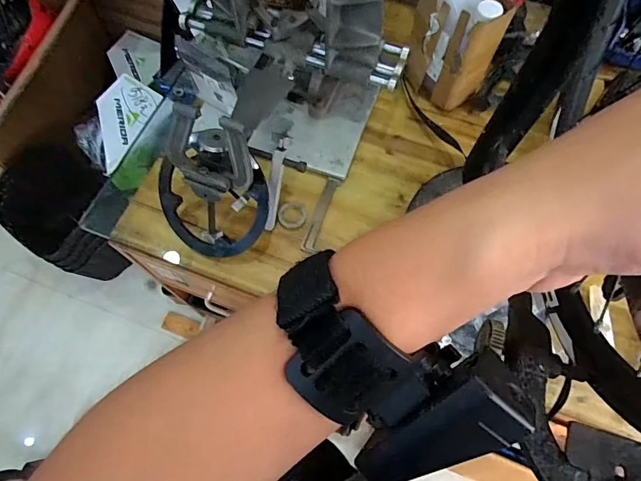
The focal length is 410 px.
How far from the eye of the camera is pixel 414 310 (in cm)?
13.1

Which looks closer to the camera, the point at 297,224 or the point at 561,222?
the point at 561,222

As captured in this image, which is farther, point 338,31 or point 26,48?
point 26,48

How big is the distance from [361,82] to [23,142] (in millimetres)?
1074

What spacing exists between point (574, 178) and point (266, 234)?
0.555 m

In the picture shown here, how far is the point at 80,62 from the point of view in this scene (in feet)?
4.497

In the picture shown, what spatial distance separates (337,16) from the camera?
1.904 feet

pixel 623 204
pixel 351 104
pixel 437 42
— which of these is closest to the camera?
pixel 623 204

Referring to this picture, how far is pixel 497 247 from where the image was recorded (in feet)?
0.397

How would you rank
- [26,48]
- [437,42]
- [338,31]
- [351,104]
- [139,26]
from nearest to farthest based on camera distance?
[338,31] < [437,42] < [351,104] < [26,48] < [139,26]

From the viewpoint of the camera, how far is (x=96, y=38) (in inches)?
57.36

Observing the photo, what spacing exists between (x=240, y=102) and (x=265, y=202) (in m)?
0.164

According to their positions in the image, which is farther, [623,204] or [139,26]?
[139,26]

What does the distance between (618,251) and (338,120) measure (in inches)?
25.52

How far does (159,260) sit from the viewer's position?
2.175 ft

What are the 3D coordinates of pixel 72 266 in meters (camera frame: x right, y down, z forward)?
(-0.788, 0.082, 1.304)

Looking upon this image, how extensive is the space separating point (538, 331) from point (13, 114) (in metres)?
1.419

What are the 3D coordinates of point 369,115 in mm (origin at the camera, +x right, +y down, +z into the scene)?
(87, -222, 731)

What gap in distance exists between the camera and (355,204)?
675mm

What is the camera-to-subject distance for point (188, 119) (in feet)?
1.653

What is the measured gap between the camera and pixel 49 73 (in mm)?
1246

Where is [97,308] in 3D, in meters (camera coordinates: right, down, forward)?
(-0.891, 0.271, 1.640)

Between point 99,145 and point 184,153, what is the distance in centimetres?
83.4
